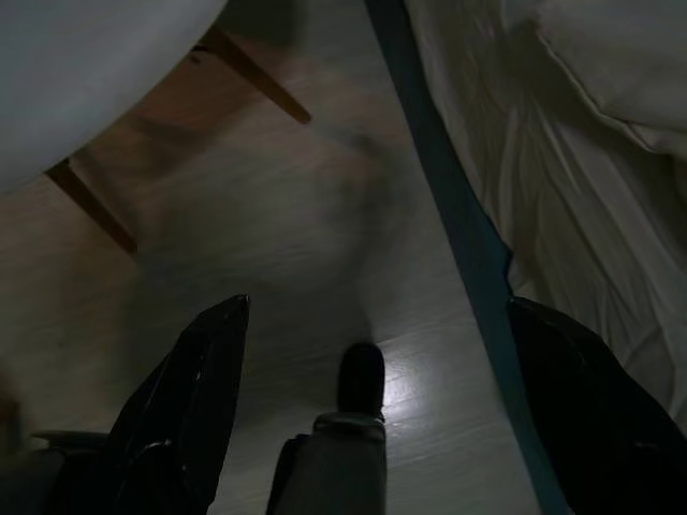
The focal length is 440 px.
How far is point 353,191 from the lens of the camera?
0.71 meters

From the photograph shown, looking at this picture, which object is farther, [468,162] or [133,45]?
[468,162]

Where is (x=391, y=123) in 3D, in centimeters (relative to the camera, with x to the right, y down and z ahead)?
(8.4, -21.2, 72.4)

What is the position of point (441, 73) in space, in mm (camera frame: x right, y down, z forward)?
(104, -183, 446)

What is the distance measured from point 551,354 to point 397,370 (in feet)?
2.00

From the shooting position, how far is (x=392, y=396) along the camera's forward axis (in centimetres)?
67.0

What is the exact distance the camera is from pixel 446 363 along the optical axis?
0.67 metres

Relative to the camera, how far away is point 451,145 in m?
0.50

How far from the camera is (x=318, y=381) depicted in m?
0.68

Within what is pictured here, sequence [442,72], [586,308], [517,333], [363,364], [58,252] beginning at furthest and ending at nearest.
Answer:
[58,252], [363,364], [442,72], [586,308], [517,333]

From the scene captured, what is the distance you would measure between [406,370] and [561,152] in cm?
46.8

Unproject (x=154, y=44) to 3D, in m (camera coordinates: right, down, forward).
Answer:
(-0.147, -0.161, 0.336)

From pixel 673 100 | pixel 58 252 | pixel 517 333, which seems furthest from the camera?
pixel 58 252

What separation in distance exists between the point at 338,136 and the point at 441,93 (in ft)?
0.96

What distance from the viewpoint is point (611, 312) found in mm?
284

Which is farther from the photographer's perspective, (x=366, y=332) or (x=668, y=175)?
(x=366, y=332)

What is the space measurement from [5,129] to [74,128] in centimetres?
4.9

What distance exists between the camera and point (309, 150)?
735 millimetres

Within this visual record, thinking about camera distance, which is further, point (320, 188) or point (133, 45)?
point (320, 188)

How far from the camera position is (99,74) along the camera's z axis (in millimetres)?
335

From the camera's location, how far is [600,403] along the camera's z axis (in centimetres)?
7.1

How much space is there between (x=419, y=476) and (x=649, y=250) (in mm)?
542

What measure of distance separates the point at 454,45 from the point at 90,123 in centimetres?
32.2
